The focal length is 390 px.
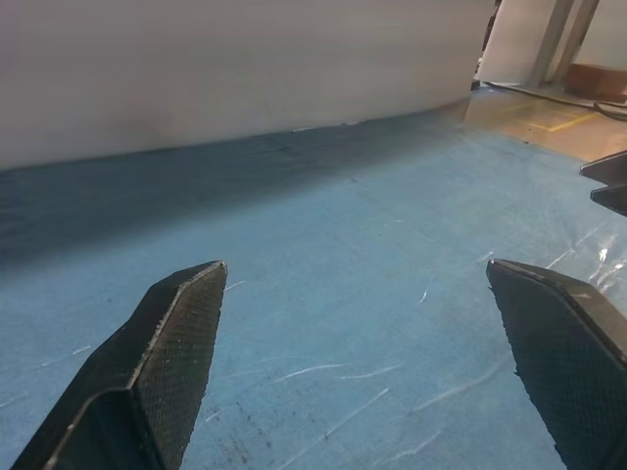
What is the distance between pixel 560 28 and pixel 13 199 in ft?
3.924

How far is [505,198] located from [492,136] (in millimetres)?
243

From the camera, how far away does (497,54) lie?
0.950 meters

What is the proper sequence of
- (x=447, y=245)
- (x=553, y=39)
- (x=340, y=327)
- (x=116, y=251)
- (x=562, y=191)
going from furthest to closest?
(x=553, y=39)
(x=562, y=191)
(x=447, y=245)
(x=116, y=251)
(x=340, y=327)

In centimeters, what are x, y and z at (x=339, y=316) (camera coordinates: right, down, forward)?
(1.4, 5.0, 25.0)

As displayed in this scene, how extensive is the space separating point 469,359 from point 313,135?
1.371 ft

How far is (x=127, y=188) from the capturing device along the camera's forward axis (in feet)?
1.266

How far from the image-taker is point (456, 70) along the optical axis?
789 millimetres

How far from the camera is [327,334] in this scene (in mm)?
237

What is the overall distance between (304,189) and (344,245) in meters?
0.110

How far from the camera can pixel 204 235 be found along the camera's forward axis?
0.322 metres

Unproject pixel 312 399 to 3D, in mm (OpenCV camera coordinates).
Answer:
(-3, 82, 198)

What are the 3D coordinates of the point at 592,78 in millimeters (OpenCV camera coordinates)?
(686, -403, 959)

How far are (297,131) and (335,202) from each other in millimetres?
229

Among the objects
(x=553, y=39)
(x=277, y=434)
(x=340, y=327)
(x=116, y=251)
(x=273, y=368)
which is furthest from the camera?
(x=553, y=39)

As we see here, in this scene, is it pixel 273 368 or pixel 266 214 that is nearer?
pixel 273 368

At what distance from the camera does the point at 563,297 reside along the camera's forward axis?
0.239ft

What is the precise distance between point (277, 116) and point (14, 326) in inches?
16.52

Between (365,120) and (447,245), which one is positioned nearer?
(447,245)

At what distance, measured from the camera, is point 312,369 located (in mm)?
213

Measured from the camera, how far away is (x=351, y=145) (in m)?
0.539

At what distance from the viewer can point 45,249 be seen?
29.2cm

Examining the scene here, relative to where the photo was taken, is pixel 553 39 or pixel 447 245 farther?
pixel 553 39
